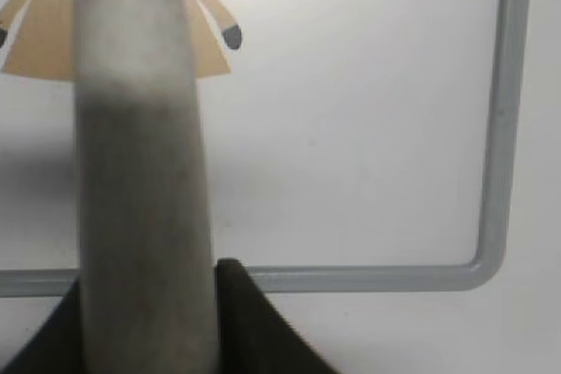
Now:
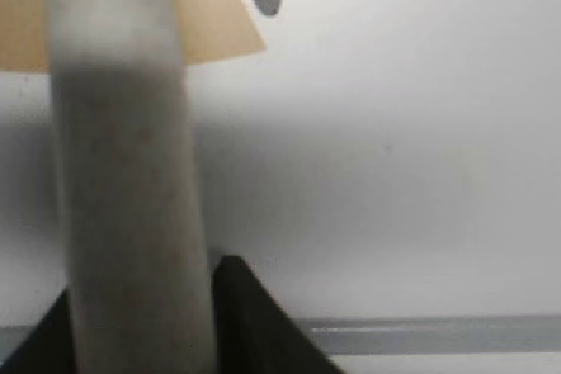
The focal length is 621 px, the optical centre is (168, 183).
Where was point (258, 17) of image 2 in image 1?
[226, 49]
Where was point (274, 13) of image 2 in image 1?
[237, 47]
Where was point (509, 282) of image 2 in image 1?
[392, 239]
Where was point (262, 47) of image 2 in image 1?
[228, 71]
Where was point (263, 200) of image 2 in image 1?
[225, 178]
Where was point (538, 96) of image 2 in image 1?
[410, 111]
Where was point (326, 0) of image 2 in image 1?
[272, 40]
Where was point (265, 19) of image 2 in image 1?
[231, 51]
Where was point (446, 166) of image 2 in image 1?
[350, 157]
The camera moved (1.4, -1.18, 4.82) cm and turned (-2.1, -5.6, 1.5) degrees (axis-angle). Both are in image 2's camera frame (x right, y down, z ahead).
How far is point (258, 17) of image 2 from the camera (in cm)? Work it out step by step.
Same point in image 1: (226, 49)
Lens distortion: small
Corrected for the turn = (226, 49) rotated by (2.1, 5.6, -1.5) degrees = (285, 21)
Disparity in x = 285 − 258 = 27 px
Pixels from centre = 285 − 168 = 117 px
Depth = (focal length × move right − pixels from centre × move ahead) / disparity = (621 × 1.4 − 117 × 4.82) / 27 = (869.4 − 563.94) / 27 = 305.46 / 27 = 11.3 cm
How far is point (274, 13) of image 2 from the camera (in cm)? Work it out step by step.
Same point in image 1: (237, 47)
Lens distortion: small
Corrected for the turn = (237, 47) rotated by (2.1, 5.6, -1.5) degrees = (296, 18)
Disparity in x = 296 − 274 = 22 px
Pixels from centre = 296 − 168 = 128 px
Depth = (focal length × move right − pixels from centre × move ahead) / disparity = (621 × 1.4 − 128 × 4.82) / 22 = (869.4 − 616.96) / 22 = 252.44 / 22 = 11.5 cm
